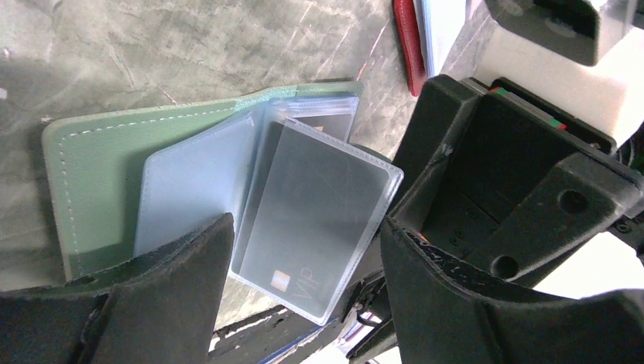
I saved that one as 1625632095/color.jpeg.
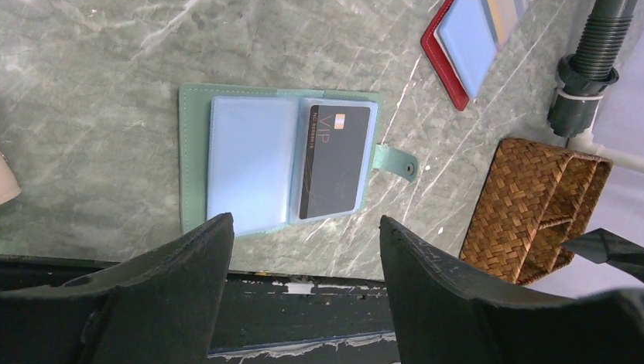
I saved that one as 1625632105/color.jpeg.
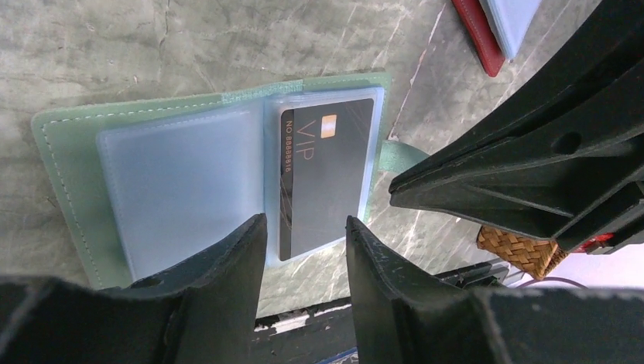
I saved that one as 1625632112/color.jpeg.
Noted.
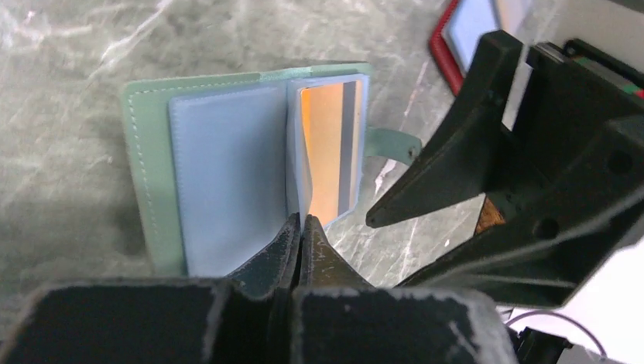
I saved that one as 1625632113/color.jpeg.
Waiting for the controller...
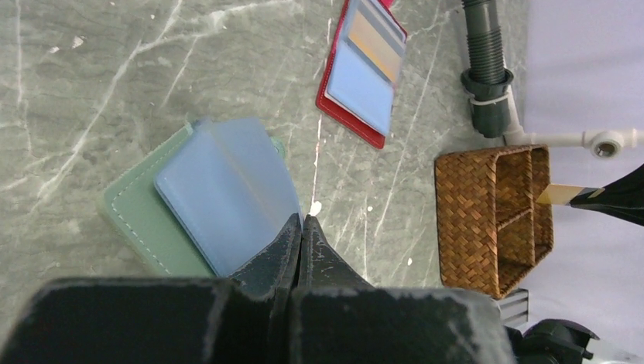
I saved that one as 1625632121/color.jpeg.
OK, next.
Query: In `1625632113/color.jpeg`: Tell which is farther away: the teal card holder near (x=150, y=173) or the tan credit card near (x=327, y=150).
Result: the tan credit card
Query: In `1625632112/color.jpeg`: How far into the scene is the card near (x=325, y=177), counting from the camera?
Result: 17.4 cm
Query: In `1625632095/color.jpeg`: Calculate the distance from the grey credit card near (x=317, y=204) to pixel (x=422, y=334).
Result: 7.3 cm
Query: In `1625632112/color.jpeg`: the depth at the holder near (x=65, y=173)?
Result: 11.1 cm
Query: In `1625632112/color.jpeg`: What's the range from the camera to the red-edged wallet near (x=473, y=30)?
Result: 21.7 cm
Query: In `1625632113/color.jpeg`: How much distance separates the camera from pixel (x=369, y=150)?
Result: 24.6 cm
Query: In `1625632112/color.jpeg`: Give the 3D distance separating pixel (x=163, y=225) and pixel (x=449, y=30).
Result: 20.0 cm
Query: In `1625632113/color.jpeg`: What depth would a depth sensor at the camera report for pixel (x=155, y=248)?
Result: 15.1 cm
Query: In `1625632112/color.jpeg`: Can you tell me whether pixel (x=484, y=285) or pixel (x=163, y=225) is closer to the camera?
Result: pixel (x=163, y=225)
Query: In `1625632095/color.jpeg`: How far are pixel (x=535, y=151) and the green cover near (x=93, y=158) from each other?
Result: 15.1 cm
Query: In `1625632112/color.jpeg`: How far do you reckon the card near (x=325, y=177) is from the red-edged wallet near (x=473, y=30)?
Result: 14.4 cm
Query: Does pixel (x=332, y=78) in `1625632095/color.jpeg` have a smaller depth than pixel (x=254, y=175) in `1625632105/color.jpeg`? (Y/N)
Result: Y
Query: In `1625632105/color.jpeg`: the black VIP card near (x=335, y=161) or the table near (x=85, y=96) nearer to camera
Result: the table
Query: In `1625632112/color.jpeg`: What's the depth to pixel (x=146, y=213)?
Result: 13.4 cm
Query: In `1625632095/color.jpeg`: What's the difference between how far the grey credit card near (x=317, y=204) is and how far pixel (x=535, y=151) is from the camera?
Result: 2.4 cm
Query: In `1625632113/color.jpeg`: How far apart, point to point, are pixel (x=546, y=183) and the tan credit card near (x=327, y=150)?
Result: 11.2 cm
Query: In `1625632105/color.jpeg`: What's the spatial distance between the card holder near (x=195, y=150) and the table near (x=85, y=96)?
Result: 5.9 cm
